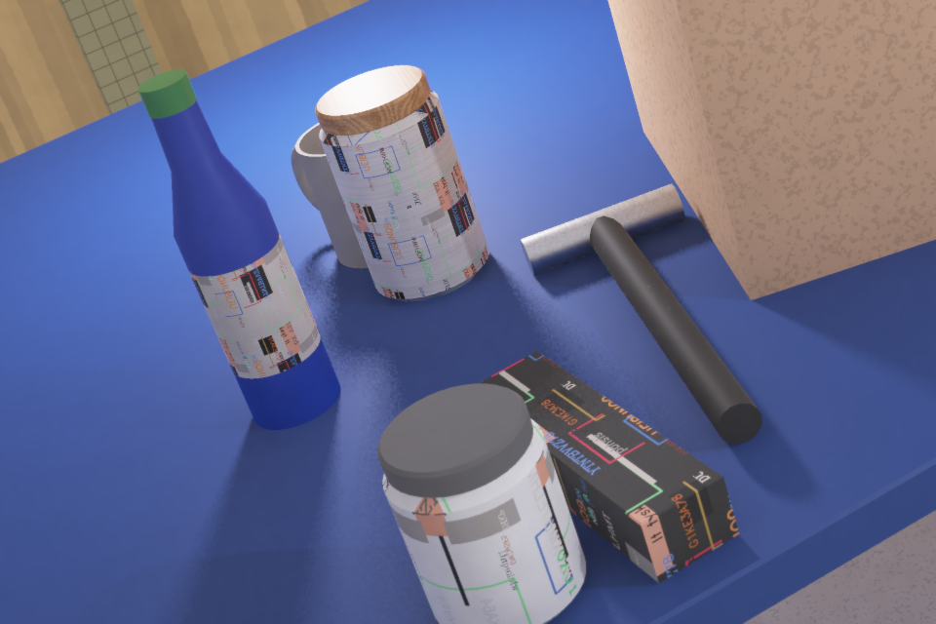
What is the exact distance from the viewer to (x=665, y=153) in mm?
1150

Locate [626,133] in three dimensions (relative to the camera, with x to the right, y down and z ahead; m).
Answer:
(0.124, -0.140, 1.247)

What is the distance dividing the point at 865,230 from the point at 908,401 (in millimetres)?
157

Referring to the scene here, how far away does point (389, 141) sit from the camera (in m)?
1.041

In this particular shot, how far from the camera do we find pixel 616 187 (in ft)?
3.830

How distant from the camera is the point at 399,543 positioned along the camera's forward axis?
0.864 meters

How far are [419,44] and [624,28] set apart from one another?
474 millimetres

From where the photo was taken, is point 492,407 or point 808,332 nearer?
point 492,407

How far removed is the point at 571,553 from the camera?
76.9cm

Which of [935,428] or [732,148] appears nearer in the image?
[935,428]

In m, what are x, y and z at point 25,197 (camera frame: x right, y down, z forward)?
(-0.430, -0.112, 1.547)

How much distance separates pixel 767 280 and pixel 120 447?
436 millimetres

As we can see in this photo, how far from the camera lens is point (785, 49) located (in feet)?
2.961

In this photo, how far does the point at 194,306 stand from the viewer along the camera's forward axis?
1210 millimetres

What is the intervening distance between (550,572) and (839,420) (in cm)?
19.1

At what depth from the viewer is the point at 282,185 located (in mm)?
1371

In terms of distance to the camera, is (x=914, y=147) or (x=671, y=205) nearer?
(x=914, y=147)

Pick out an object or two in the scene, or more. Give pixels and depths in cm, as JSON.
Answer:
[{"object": "hammer", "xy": [652, 299], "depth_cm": 95.8}]
